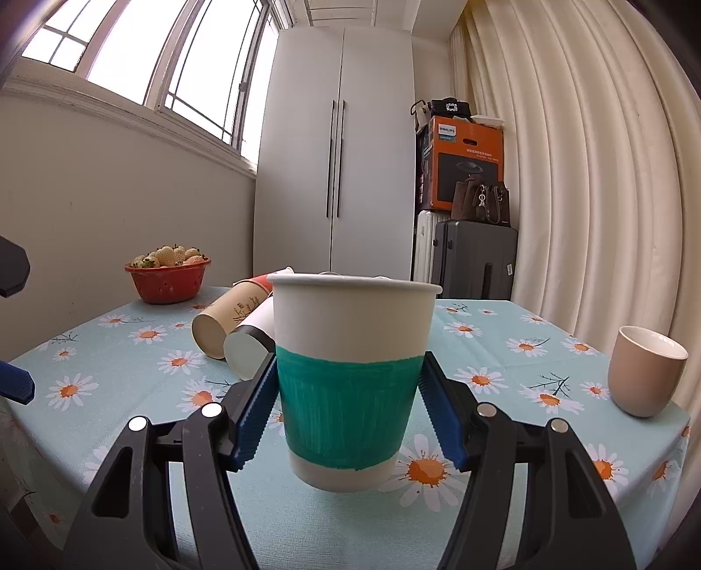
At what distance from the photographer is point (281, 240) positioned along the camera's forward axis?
1.620m

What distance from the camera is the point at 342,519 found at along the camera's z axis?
9.6 cm

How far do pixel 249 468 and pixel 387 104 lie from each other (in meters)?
1.849

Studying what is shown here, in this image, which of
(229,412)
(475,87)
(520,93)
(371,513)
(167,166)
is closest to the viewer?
(229,412)

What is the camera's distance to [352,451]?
8.9cm

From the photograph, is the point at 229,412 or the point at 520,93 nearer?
the point at 229,412

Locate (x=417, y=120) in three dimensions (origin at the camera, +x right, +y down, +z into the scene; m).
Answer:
(0.431, -1.050, 1.379)

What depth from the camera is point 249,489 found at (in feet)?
0.354

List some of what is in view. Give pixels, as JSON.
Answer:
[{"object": "beige cup", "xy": [644, 371]}, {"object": "green band", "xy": [350, 376]}]

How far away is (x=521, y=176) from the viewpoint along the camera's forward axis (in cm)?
99.9

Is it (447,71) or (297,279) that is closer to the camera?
(297,279)

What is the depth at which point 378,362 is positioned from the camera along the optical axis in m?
0.085

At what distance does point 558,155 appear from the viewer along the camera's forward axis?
0.727 metres

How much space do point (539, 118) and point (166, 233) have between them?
5.420ft

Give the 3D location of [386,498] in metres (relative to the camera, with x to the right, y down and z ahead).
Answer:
(0.021, 0.109, 0.110)

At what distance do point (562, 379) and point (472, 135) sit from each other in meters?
1.416

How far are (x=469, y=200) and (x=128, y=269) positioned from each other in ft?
4.247

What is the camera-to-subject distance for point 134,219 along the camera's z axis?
0.624 m
